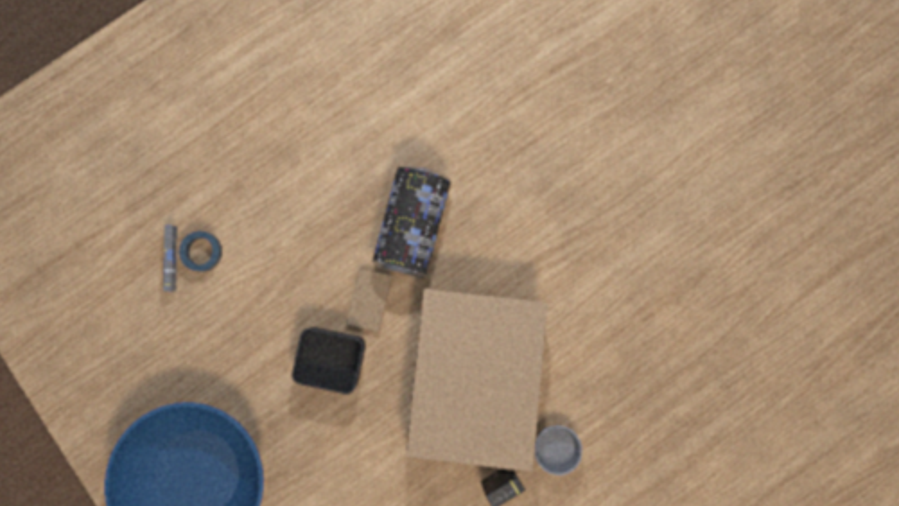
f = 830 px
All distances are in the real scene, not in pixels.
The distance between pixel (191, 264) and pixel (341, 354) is 8.1 inches.
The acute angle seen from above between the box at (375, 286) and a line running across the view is 77 degrees.
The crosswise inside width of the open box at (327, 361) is 2.3 inches.
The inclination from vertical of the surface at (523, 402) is 90 degrees.
